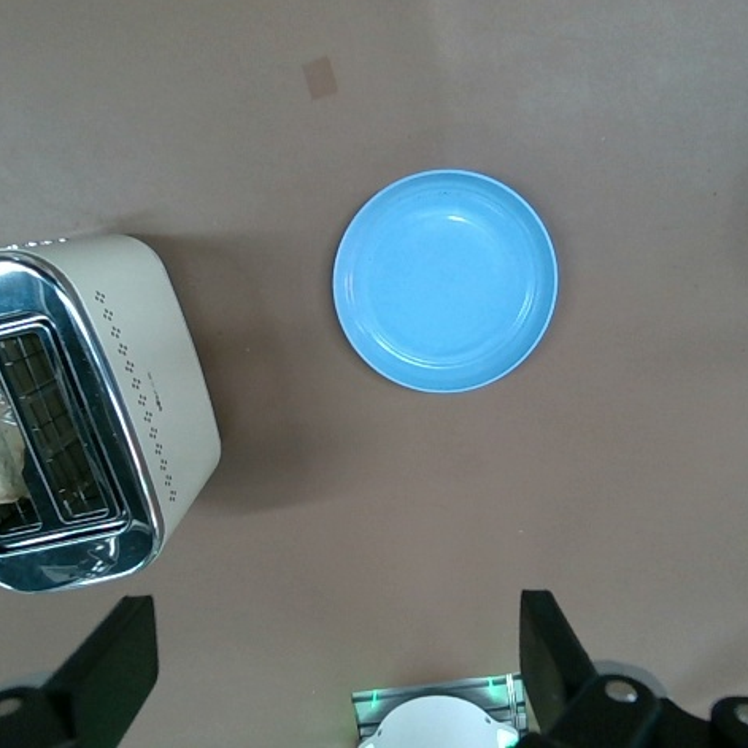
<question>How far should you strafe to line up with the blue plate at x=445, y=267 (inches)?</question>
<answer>2.7 right</answer>
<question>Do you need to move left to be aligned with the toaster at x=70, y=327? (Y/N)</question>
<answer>Y</answer>
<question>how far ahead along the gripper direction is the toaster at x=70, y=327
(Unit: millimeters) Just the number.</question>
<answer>244</answer>
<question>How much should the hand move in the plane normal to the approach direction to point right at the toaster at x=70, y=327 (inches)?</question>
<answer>7.6 left, 2.8 up</answer>
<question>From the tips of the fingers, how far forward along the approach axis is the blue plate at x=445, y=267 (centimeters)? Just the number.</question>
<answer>40.5</answer>
